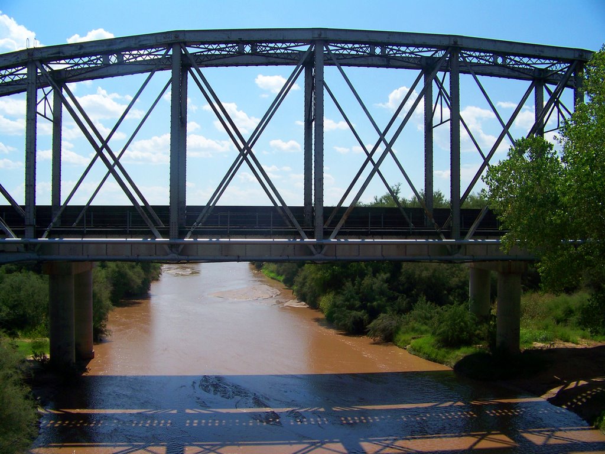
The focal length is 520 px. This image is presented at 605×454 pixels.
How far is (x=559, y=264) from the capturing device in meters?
12.8

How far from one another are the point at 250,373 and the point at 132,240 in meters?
7.53

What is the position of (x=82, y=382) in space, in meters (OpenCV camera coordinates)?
(-8.05, 5.67, 18.94)

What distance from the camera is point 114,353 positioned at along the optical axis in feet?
75.8

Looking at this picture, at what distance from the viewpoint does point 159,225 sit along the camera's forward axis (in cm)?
1781

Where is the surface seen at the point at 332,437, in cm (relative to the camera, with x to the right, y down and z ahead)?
(82, 568, 1398)

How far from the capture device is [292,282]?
165ft

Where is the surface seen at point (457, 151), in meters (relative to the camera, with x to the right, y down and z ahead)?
(5.21, -2.53, 17.41)

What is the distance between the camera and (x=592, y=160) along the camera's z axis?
11.7m

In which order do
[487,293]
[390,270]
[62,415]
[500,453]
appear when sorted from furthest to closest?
[390,270], [487,293], [62,415], [500,453]

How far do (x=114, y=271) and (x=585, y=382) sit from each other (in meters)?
31.3

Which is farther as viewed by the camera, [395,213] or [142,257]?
[395,213]

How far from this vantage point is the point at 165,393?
17.5 m

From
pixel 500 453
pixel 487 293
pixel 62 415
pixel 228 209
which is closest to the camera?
pixel 500 453

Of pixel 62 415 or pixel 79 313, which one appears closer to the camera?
pixel 62 415

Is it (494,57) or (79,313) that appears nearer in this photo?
(494,57)

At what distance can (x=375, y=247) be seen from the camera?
1688cm

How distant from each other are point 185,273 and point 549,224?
2144 inches

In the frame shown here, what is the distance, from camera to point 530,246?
44.0 ft

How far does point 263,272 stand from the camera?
64562 mm

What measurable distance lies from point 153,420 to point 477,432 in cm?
929

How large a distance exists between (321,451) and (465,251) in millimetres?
8339

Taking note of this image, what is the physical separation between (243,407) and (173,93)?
9991 mm
